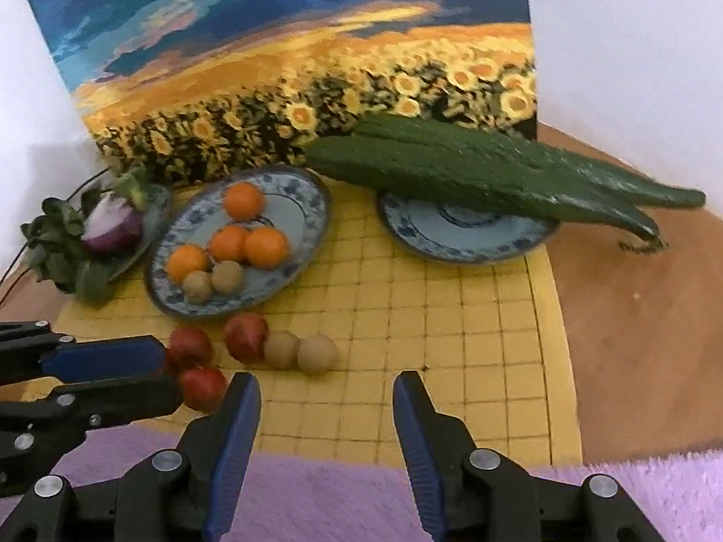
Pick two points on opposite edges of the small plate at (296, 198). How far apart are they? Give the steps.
True size ≈ 17.4 cm
Edge pixels: (153, 301), (322, 185)
Size in pixels = sqrt((322 - 153)^2 + (301 - 185)^2) = 205 px
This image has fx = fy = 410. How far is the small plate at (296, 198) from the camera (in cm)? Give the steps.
Depth = focal length * true size / size in pixels = 410 * 17.4 / 205 = 34.8 cm
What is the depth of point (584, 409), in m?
0.185
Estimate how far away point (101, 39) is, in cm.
32.8
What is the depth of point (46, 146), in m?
0.451
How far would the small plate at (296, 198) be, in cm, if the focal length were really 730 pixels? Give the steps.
Depth = focal length * true size / size in pixels = 730 * 17.4 / 205 = 62.0 cm
